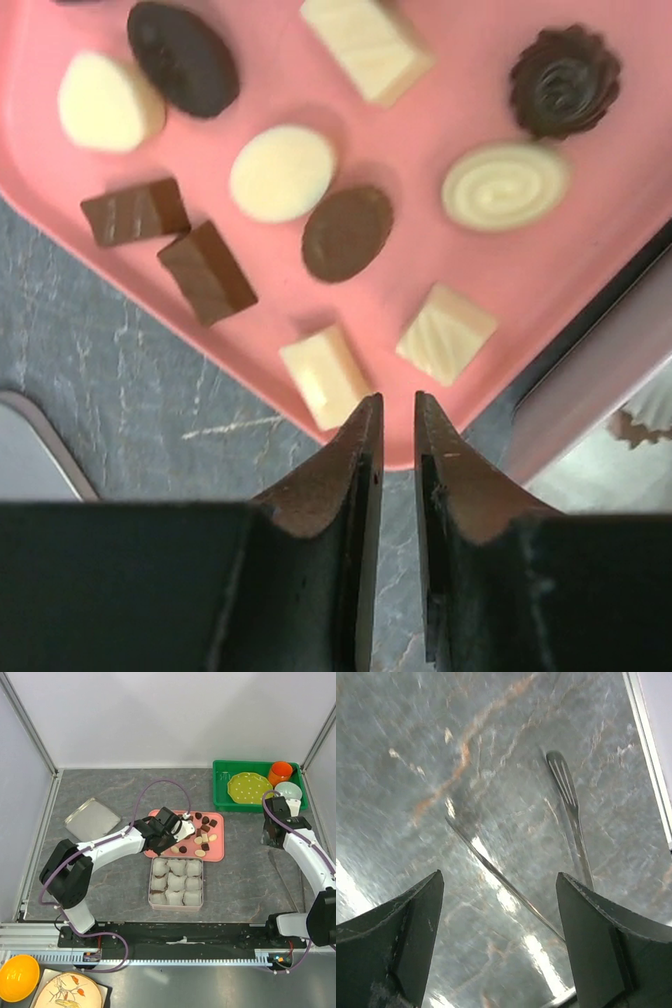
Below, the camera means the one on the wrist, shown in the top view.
Could you tell me the width of the white square seen at column 448, row 334?
=> 0.022m
What is the distance between the camera and the white square seen at column 448, row 334?
(A) 0.088m
(B) 0.043m
(C) 0.179m
(D) 0.021m
=> (C)
How far off is the white block seen at column 323, row 375 from whoever took this picture?
(A) 0.199m
(B) 0.097m
=> (A)
